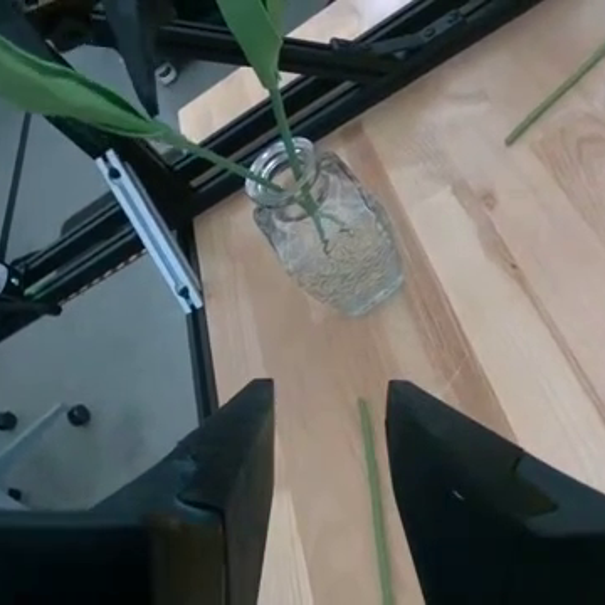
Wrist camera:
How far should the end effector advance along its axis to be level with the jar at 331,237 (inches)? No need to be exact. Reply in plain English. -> The jar at 331,237 lies ahead of the gripper tips, along the gripper axis, by 8 in.
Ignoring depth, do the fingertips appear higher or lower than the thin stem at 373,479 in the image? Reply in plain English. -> The fingertips are higher in the image.
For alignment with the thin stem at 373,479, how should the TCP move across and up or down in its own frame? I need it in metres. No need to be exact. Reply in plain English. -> To line the gripper up with the thin stem at 373,479 in its own frame, it should move 0.04 m right and 0.16 m down.
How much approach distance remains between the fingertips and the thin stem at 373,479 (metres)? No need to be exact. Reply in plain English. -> The along-axis distance from the fingertips to the thin stem at 373,479 works out to 0.17 m.
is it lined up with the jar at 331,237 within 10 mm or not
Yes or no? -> no
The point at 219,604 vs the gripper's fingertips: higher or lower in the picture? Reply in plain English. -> The point at 219,604 is lower in the picture.
